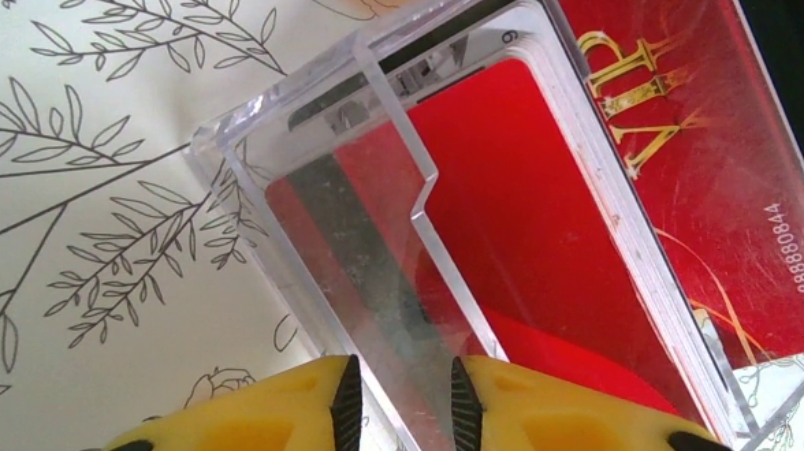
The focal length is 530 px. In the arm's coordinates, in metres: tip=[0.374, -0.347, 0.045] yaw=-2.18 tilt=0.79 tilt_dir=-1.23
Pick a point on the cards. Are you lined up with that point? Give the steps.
Cards: pixel (531, 197)
Where the gripper would land if lowered vertically: (396, 375)
Error right in the image ≈ 0.010 m
Error up in the image ≈ 0.030 m
Image right, in the arm's axes = (cos(yaw), sin(yaw)) = (cos(-2.18), sin(-2.18)) = (-0.572, -0.820)
Image up, in the arm's axes = (-sin(yaw), cos(yaw)) = (0.820, -0.572)
Move = error right × image right + error up × image up = 0.010 × (-0.572, -0.820) + 0.030 × (0.820, -0.572) = (0.019, -0.025) m
Target = tip + move = (0.374, -0.347) + (0.019, -0.025) = (0.393, -0.372) m
Length of the move = √(0.019² + (-0.025)²) = 0.031 m
Lined up (within 0.02 m)? 0.031 ≥ 0.02, so no
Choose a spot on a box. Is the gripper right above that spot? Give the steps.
Box: pixel (369, 116)
Where the gripper would land if lowered vertically: (396, 375)
Error right in the image ≈ -0.012 m
Error up in the image ≈ 0.044 m
Image right, in the arm's axes = (cos(yaw), sin(yaw)) = (cos(-2.18), sin(-2.18)) = (-0.572, -0.820)
Image up, in the arm's axes = (-sin(yaw), cos(yaw)) = (0.820, -0.572)
Move = error right × image right + error up × image up = -0.012 × (-0.572, -0.820) + 0.044 × (0.820, -0.572) = (0.043, -0.015) m
Target = tip + move = (0.374, -0.347) + (0.043, -0.015) = (0.417, -0.362) m
Length of the move = √(0.043² + (-0.015)²) = 0.046 m
Lined up (within 0.02 m)? 0.046 ≥ 0.02, so no
